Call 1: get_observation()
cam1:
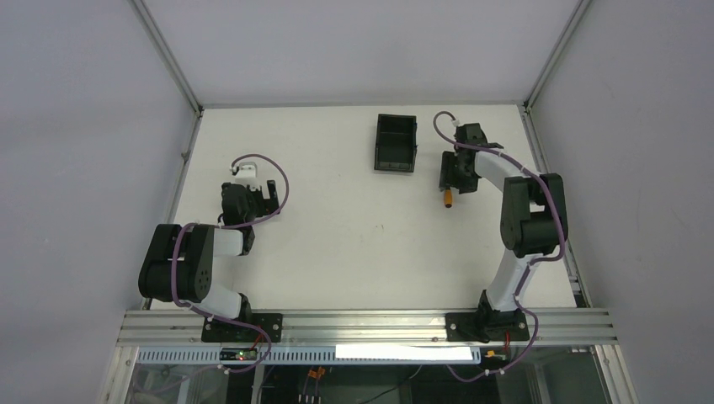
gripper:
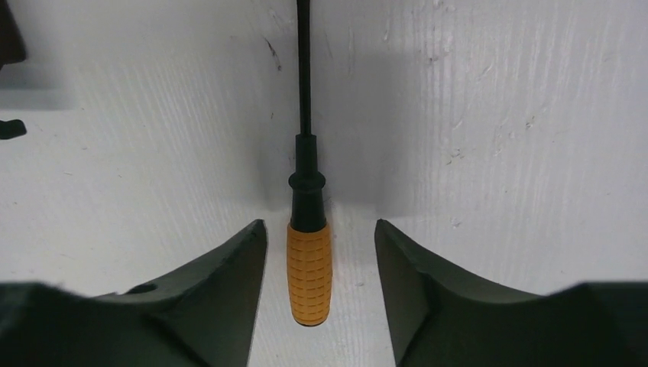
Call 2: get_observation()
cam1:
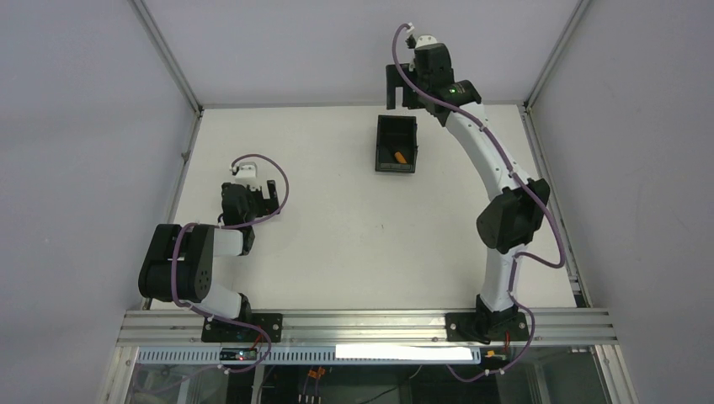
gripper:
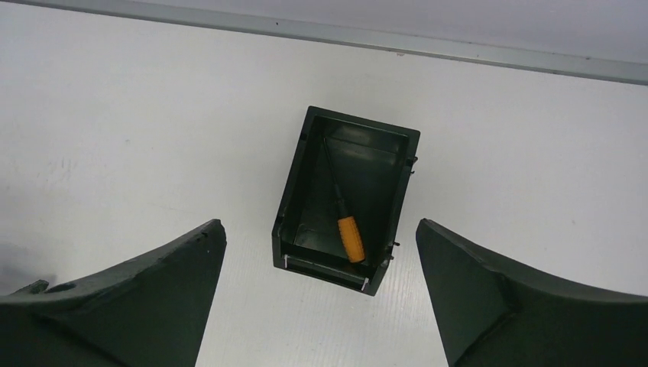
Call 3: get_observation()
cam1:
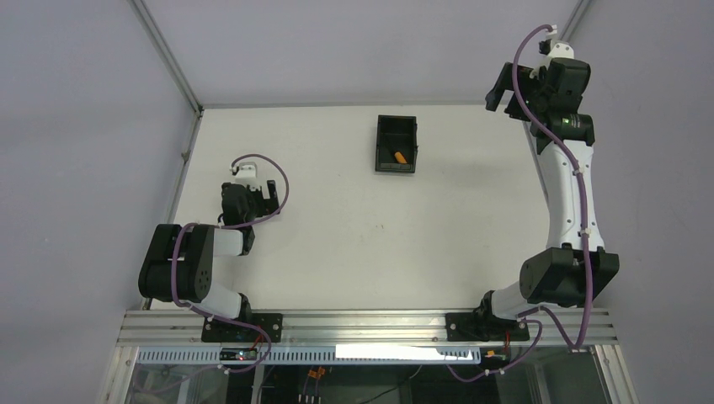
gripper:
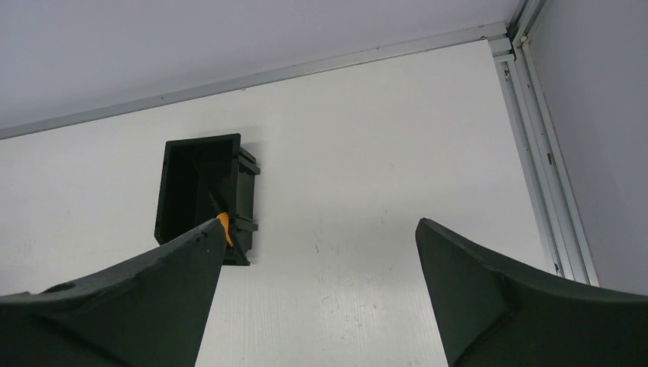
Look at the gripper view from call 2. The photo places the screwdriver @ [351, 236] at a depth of 38 centimeters.
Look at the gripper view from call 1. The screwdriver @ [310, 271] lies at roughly 15 centimeters from the camera.
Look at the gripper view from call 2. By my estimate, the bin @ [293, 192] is 34 centimeters from the camera.
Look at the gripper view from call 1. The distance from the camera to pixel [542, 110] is 13 centimeters.
